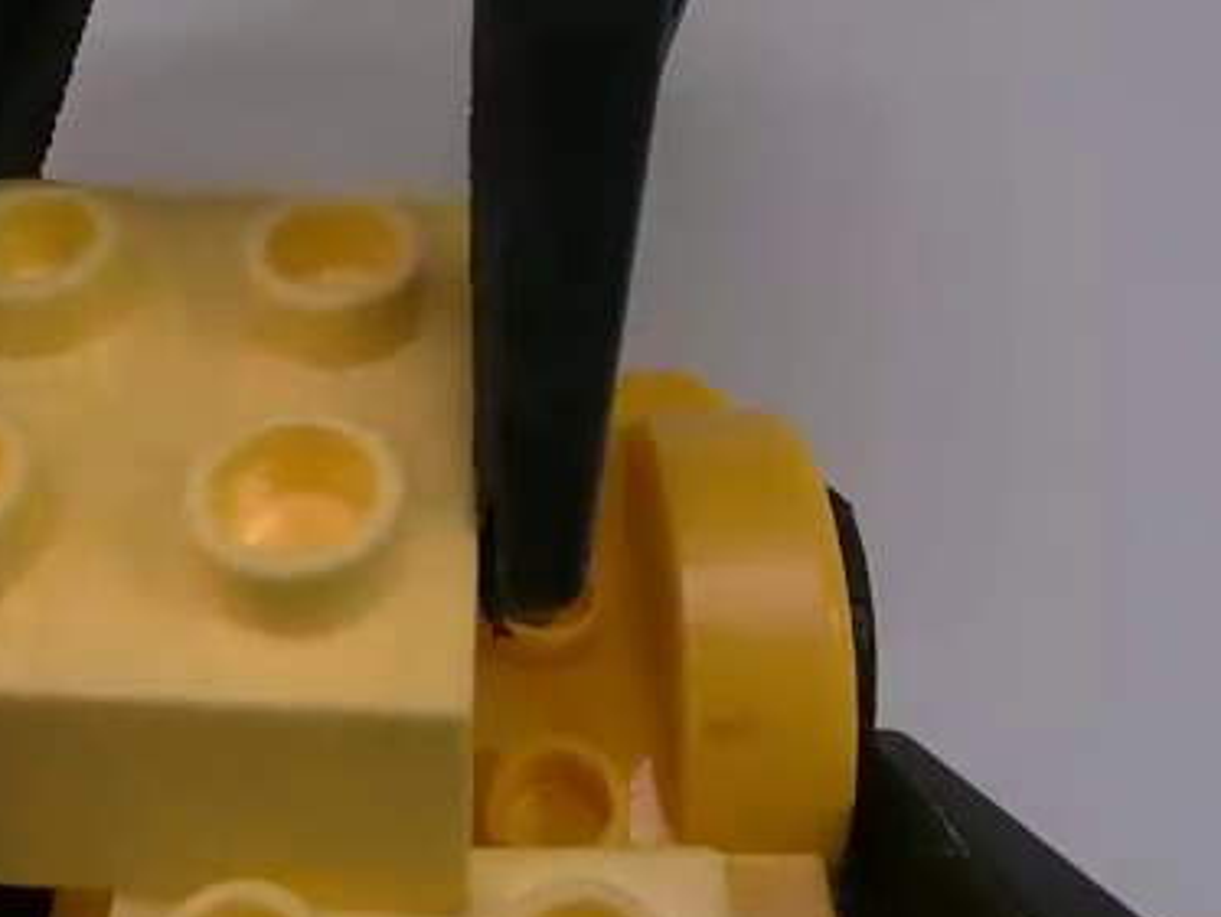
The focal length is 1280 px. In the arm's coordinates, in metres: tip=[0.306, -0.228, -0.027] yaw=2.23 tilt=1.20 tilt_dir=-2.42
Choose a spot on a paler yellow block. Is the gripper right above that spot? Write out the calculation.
Paler yellow block: at (115, 611)
Spot straight below the gripper: (429, 810)
Gap right in the picture: about -0.008 m
Gap up in the picture: about -0.007 m (measured parallel to the ground, though from here the point appears above the landing spot)
Picture right, in the arm's axes = (cos(yaw), sin(yaw)) = (cos(2.23), sin(2.23)) = (-0.612, 0.790)
Picture up, in the arm's axes = (-sin(yaw), cos(yaw)) = (-0.790, -0.612)
Move = gap right * picture right + gap up * picture up = -0.008 * (-0.612, 0.790) + (-0.007) * (-0.790, -0.612) = (0.010, -0.002) m
Goal = tip + move = (0.306, -0.228) + (0.010, -0.002) = (0.316, -0.230) m
Length of the move = sqrt(0.010^2 + (-0.002)^2) = 0.010 m
Lined up (within 0.02 m)? 0.010 < 0.02, so yes
